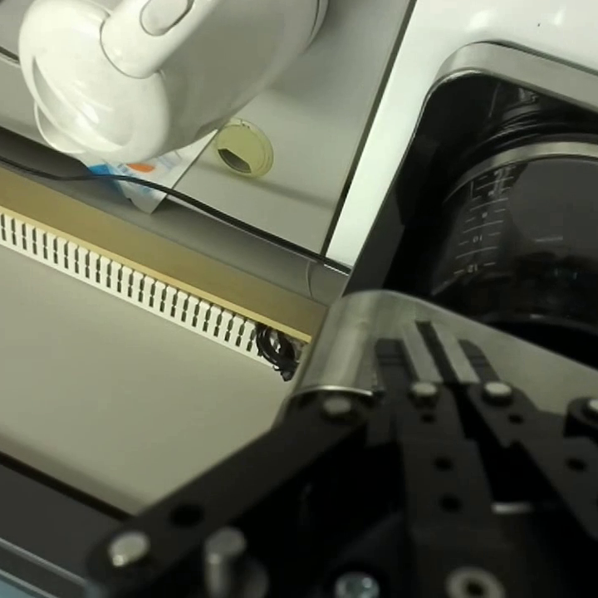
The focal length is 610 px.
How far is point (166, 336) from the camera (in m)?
0.639
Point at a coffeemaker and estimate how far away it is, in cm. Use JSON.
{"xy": [577, 200], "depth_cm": 27.5}
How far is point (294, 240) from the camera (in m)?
0.690
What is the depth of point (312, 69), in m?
0.552
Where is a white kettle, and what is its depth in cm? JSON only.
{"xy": [139, 61], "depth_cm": 33.9}
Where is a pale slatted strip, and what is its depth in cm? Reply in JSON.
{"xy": [46, 250], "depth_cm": 65.3}
